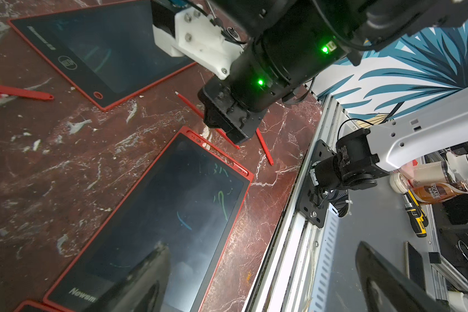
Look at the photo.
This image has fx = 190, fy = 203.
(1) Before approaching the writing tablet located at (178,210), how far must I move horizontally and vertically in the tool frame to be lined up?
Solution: 113 millimetres left, 101 millimetres down
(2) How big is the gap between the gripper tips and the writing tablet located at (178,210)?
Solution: 197 millimetres
